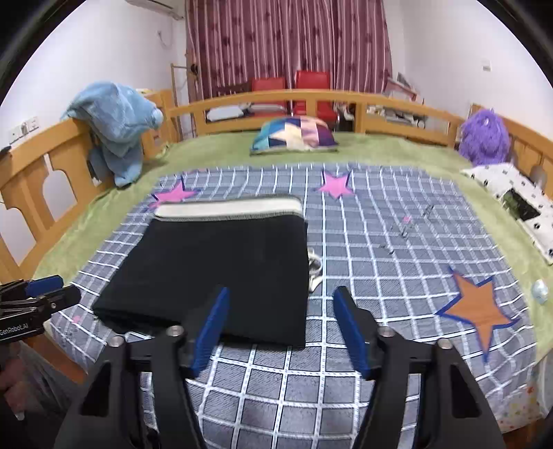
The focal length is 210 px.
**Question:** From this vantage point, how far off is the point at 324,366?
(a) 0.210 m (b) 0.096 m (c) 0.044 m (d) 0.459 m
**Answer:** a

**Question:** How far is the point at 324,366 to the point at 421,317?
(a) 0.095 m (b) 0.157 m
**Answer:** b

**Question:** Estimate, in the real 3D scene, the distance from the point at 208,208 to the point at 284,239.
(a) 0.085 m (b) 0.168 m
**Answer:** b

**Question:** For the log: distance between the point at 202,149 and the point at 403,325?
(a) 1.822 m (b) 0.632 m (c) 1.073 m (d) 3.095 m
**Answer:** c

